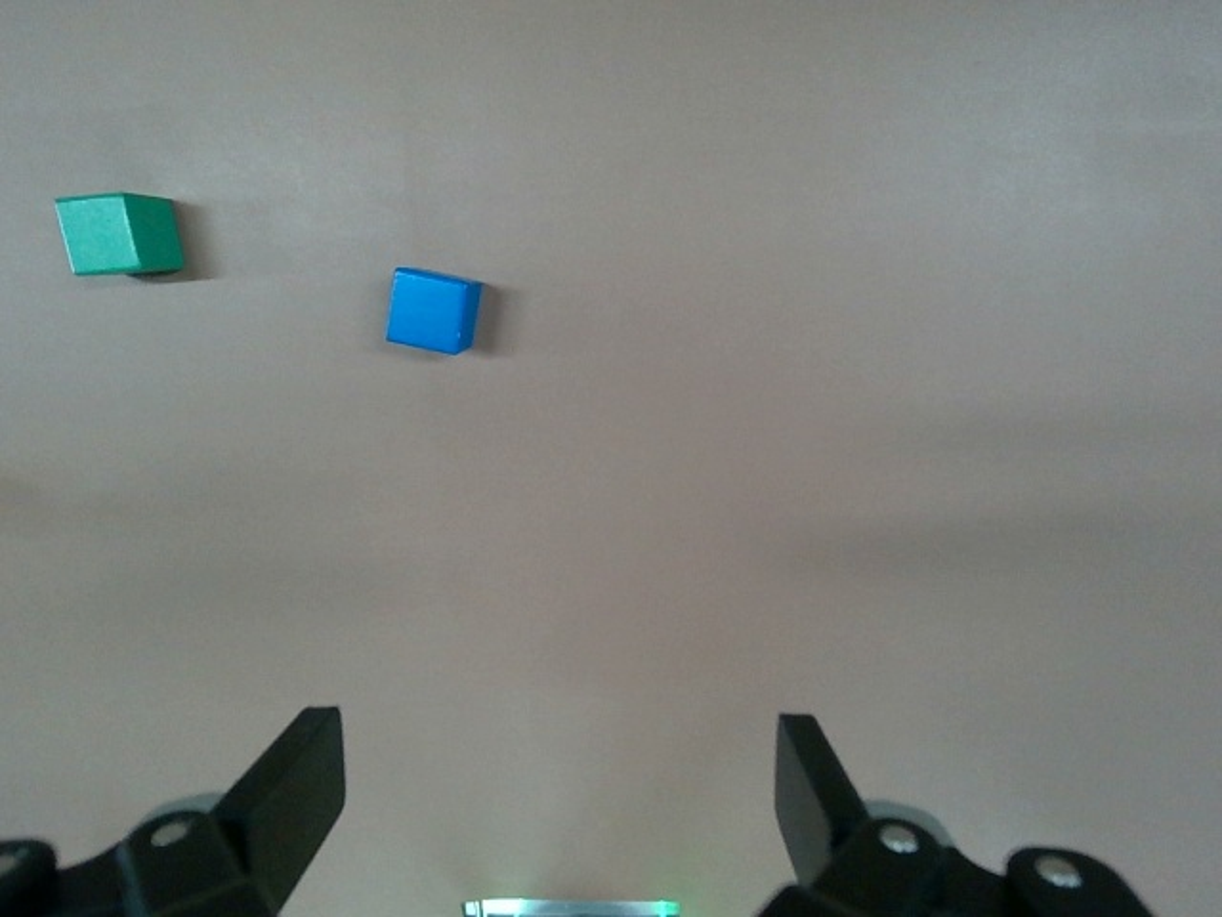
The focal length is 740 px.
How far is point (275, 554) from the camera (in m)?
0.59
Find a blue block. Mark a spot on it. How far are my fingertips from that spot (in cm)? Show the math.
Where the fingertips would meet: at (567, 730), depth ≈ 16.4 cm
Blue block: at (434, 306), depth ≈ 49.2 cm
Ahead = object depth − fingertip depth = 49.2 − 16.4 = 32.8 cm
Right of the fingertips ≈ -11.0 cm
Down from the fingertips ≈ -16.3 cm
Distance = √(ahead² + right² + down²) = √(32.8² + (-11.0)² + (-16.3)²) = 38.2 cm
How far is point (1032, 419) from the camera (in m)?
0.54
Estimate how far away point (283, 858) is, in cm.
12.2
